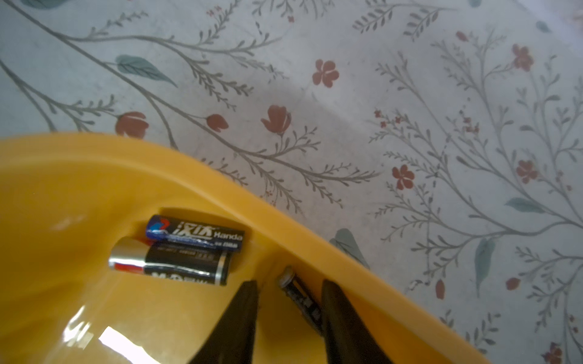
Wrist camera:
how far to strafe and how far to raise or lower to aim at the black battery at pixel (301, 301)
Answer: right 6 mm; down 7 mm
